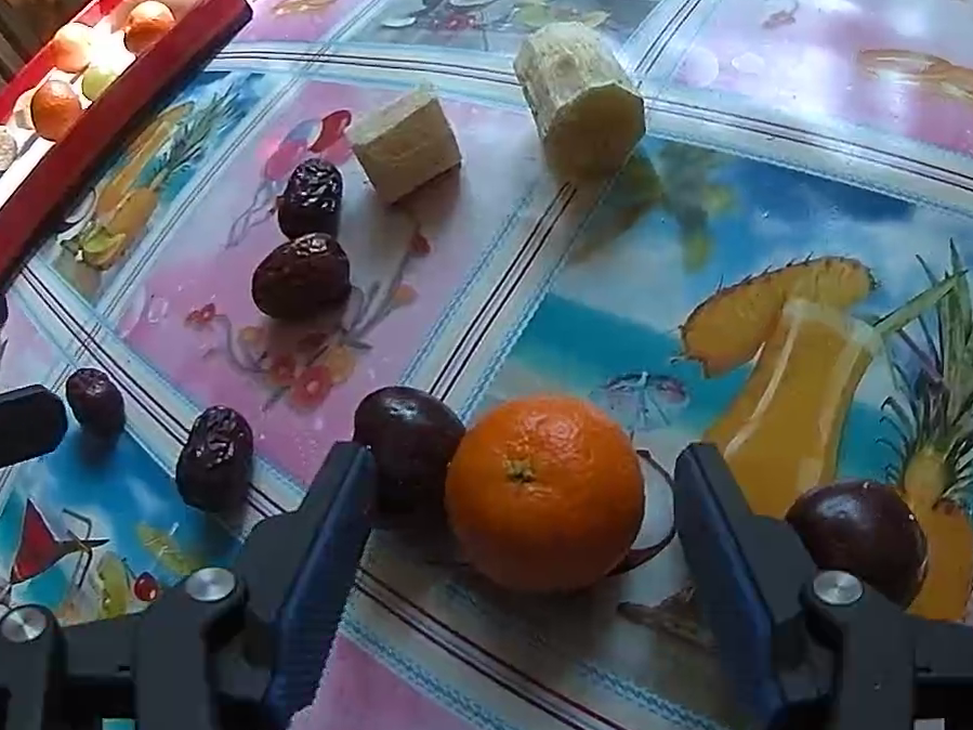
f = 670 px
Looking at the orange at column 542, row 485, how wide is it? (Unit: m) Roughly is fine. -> Around 0.03 metres
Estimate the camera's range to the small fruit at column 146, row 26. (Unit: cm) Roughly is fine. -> Around 32 centimetres
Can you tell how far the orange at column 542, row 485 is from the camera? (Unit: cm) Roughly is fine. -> Around 10 centimetres
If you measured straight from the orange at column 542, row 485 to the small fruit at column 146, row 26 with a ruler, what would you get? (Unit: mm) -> Around 356 millimetres
